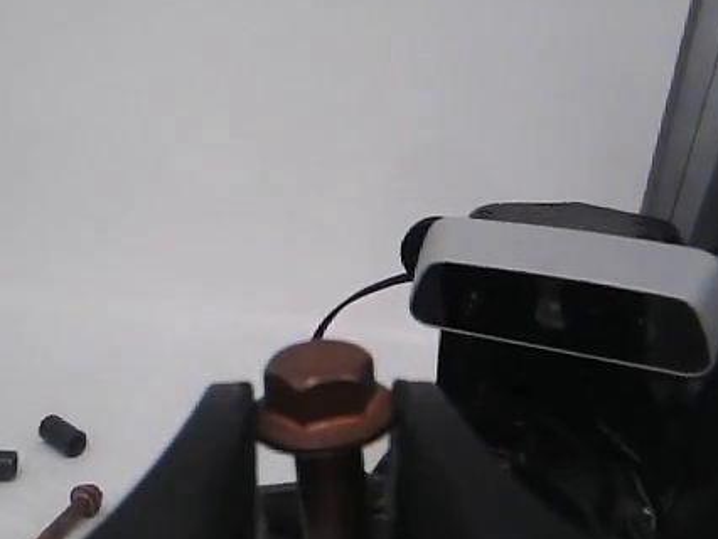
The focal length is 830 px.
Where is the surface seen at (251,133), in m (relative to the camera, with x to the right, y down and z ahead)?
(-0.104, -0.131, 0.794)

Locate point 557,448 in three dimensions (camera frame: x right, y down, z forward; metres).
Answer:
(0.057, 0.052, 0.251)

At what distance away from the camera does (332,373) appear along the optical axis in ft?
0.370

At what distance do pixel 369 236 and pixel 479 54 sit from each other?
20.1 centimetres

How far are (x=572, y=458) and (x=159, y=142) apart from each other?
24.82 inches

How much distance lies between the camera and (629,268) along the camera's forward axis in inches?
8.01

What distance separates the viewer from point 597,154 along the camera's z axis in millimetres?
785

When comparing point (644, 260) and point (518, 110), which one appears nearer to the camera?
point (644, 260)

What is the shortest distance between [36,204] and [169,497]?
0.803m

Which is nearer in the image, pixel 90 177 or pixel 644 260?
pixel 644 260

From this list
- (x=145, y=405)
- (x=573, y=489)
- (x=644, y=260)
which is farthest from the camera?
(x=145, y=405)

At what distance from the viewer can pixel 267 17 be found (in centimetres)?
76.1

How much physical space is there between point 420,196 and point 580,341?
0.597 meters

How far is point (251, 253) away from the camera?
0.830 metres

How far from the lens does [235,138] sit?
31.33 inches

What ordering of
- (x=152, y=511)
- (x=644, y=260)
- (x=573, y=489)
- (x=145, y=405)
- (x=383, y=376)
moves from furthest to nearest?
(x=383, y=376) → (x=145, y=405) → (x=573, y=489) → (x=644, y=260) → (x=152, y=511)

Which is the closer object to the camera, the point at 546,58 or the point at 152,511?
the point at 152,511

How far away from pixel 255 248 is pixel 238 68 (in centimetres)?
17.9

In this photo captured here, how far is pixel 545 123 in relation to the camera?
2.555 feet

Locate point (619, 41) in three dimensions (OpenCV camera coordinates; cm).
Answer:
(23.4, -20.6, 75.5)

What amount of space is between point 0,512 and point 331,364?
17.53 inches

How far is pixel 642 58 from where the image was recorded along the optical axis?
0.759 metres

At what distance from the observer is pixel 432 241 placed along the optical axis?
8.53 inches
